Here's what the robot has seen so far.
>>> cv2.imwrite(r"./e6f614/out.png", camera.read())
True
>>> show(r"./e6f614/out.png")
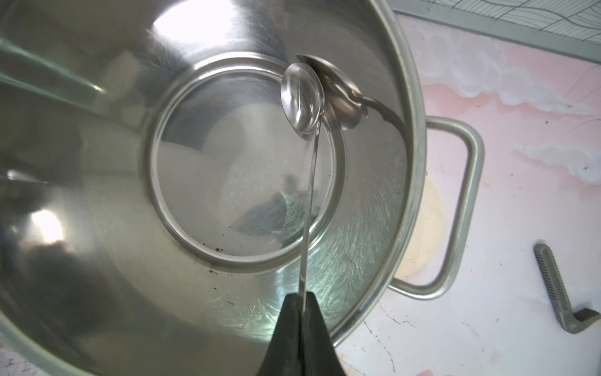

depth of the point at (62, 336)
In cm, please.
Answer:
Around 11.7 centimetres
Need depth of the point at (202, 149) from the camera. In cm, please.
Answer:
Around 27.7 centimetres
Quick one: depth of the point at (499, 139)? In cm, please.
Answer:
Around 29.6 centimetres
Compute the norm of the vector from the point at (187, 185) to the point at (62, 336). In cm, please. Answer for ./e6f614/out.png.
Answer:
Around 17.7 centimetres
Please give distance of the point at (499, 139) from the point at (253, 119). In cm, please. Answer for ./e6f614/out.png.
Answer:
Around 34.5 centimetres
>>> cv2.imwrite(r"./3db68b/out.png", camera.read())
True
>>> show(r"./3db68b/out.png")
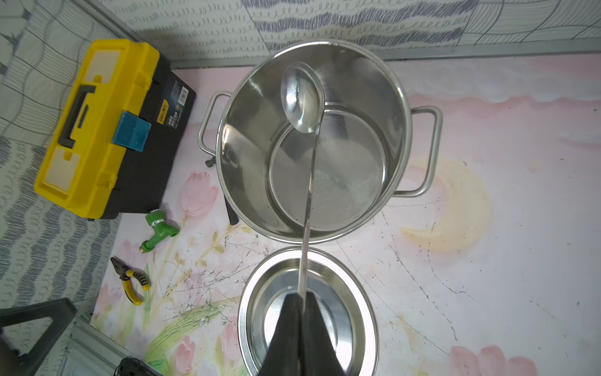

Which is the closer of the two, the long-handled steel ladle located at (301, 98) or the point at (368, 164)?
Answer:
The long-handled steel ladle located at (301, 98)
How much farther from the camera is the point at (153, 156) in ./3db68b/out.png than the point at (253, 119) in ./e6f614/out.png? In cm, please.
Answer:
22.4 centimetres
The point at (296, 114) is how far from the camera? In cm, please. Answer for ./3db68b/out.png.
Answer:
Around 24.5 centimetres
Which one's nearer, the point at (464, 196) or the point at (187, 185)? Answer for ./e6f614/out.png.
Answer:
The point at (464, 196)
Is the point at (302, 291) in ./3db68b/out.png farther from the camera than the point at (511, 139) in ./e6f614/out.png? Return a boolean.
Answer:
False
